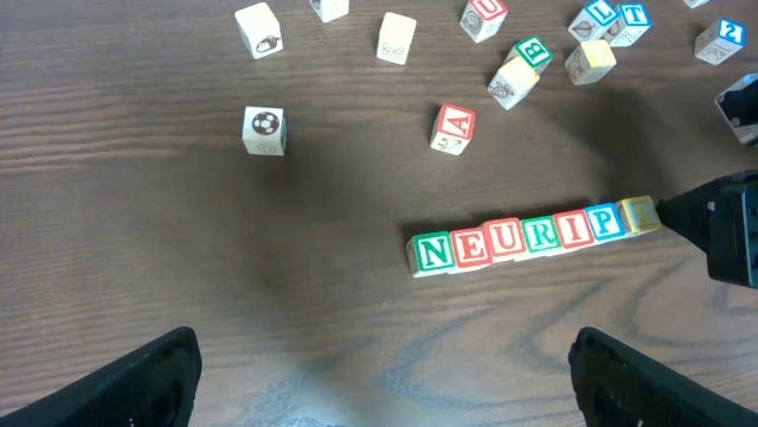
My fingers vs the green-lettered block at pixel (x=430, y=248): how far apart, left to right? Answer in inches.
Right by 1.5 inches

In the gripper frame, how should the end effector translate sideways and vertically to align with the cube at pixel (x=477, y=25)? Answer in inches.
Right by 3.7 inches, up by 2.9 inches

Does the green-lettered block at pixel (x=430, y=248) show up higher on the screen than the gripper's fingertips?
Yes

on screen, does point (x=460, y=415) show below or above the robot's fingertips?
Below

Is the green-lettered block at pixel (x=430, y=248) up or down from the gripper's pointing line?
Down

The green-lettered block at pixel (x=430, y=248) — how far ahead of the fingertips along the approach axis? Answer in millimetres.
Approx. 185 millimetres

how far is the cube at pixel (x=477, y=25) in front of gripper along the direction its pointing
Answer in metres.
Approx. 0.353 metres

